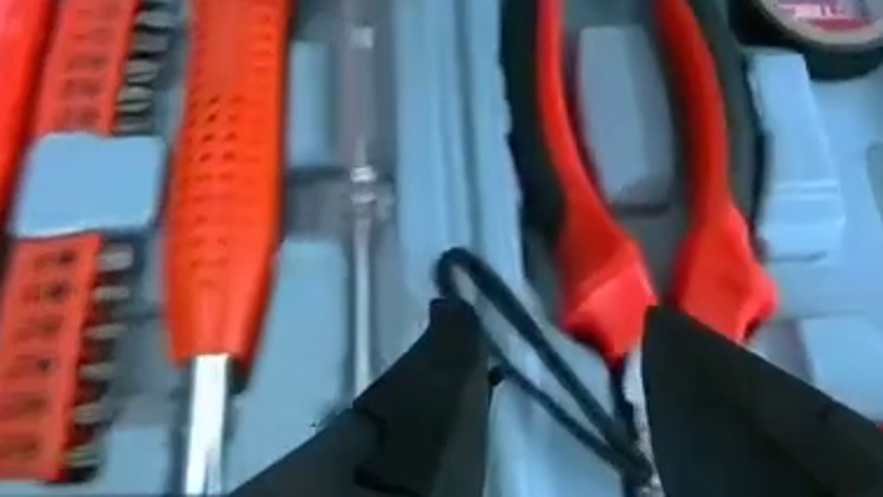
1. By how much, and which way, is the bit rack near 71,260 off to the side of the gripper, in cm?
Left: 9.8 centimeters
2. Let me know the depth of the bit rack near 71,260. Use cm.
Roughly 15.3 centimeters
